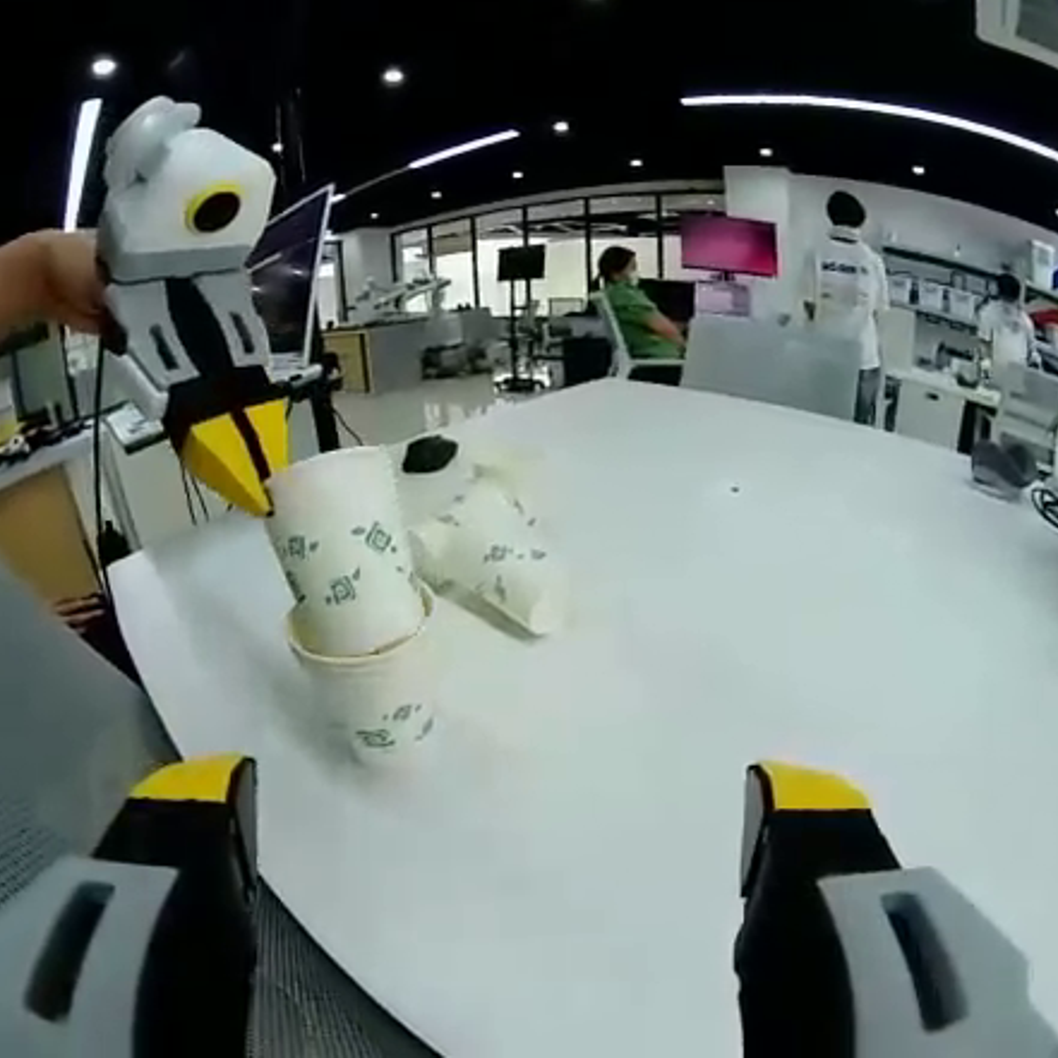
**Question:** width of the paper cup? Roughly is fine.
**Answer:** Maybe 55 mm.

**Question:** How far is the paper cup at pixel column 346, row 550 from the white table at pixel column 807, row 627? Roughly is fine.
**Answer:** 333 mm or so.

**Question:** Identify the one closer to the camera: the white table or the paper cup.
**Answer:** The paper cup, by the look of it.

